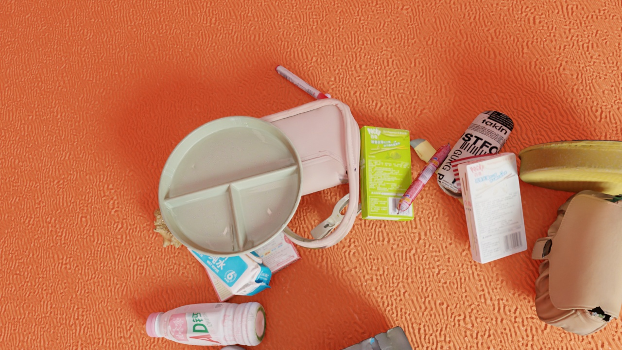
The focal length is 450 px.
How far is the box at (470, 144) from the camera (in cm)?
74.0
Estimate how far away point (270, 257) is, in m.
0.755
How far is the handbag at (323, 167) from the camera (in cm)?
73.4
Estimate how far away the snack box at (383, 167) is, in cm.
74.9
